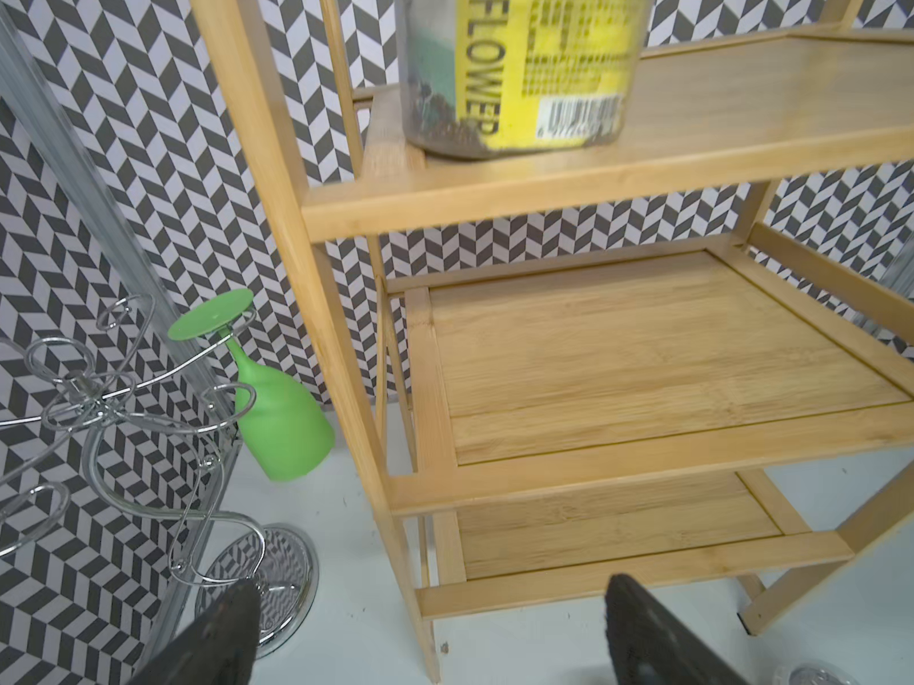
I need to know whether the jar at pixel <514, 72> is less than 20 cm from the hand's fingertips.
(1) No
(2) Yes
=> 2
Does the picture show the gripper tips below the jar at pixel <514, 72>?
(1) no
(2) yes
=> 2
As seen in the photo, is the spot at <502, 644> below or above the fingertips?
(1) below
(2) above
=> 1
